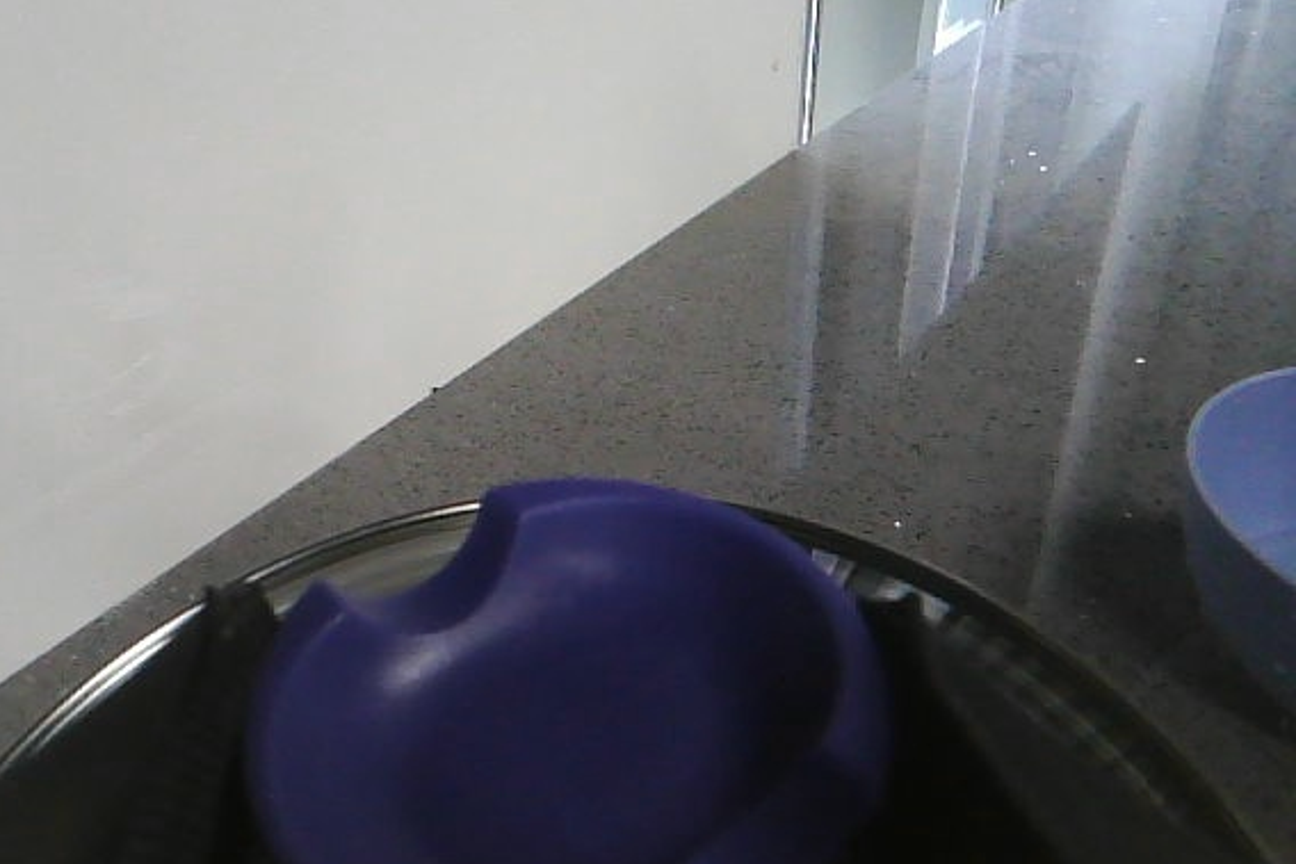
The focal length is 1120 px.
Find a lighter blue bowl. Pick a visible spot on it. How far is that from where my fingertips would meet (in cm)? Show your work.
Where the fingertips would meet: at (563, 670), depth ≈ 11.6 cm
Lighter blue bowl: at (1242, 432), depth ≈ 35.5 cm
Ahead = object depth - fingertip depth = 35.5 - 11.6 = 23.9 cm
Right of the fingertips ≈ 21.1 cm
Down from the fingertips ≈ -0.8 cm
Distance = √(ahead² + right² + down²) = √(23.9² + 21.1² + (-0.8)²) = 31.9 cm
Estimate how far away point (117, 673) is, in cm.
17.1
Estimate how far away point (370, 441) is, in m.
0.481
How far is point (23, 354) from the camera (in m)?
0.344
